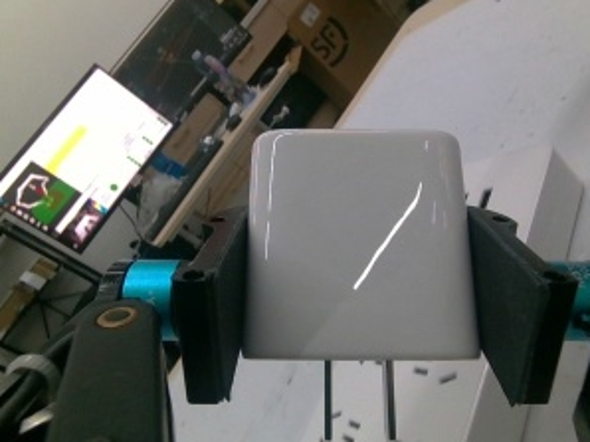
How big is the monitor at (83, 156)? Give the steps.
Actual size ≈ 59.6 cm
Endpoints: (30, 225), (133, 94)
Size in pixels = √((133 - 30)² + (225 - 94)²) = 167 px
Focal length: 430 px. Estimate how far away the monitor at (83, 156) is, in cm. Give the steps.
Distance = focal length × actual size / size in pixels = 430 × 59.6 / 167 = 153.5 cm
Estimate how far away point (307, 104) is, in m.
2.670
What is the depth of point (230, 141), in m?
1.454
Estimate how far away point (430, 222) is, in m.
0.080
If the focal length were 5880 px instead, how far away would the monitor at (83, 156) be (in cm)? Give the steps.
Distance = focal length × actual size / size in pixels = 5880 × 59.6 / 167 = 2098.5 cm
